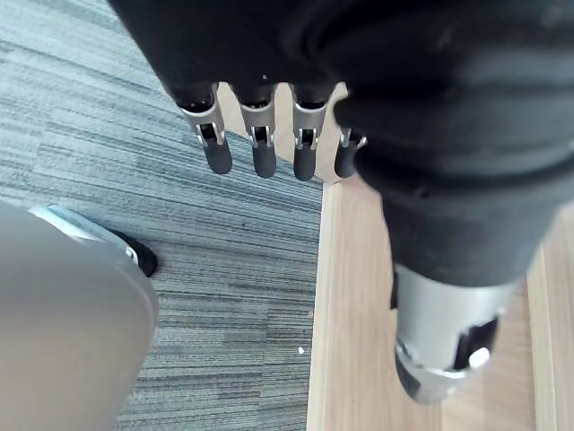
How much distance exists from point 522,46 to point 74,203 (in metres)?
0.634

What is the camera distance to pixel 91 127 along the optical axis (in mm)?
531

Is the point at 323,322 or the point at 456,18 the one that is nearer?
the point at 456,18

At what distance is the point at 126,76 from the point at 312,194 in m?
0.493

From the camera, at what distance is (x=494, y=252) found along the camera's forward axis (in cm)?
4.8

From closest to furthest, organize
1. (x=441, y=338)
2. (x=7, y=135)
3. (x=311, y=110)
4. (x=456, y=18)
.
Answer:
(x=456, y=18)
(x=441, y=338)
(x=311, y=110)
(x=7, y=135)

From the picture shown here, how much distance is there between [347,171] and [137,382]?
0.556m

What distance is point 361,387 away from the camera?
0.615 metres

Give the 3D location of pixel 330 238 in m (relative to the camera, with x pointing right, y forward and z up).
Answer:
(0.087, 0.674, -0.038)

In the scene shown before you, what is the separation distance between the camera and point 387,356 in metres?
0.659

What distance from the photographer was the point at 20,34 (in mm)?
503

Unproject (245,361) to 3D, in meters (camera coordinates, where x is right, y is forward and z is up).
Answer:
(-0.106, 0.576, -0.293)

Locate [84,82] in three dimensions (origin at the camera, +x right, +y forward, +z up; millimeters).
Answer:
(-419, 540, 279)

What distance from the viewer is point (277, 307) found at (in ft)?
2.071

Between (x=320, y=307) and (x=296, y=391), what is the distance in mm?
189

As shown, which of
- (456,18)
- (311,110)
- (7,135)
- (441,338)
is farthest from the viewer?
(7,135)

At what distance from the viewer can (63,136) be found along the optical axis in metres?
0.508

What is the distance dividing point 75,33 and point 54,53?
6.4 cm

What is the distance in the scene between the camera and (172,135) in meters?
0.597

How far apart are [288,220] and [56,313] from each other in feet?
1.851

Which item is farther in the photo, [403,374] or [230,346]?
[230,346]

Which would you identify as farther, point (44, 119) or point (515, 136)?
point (44, 119)

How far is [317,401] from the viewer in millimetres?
596
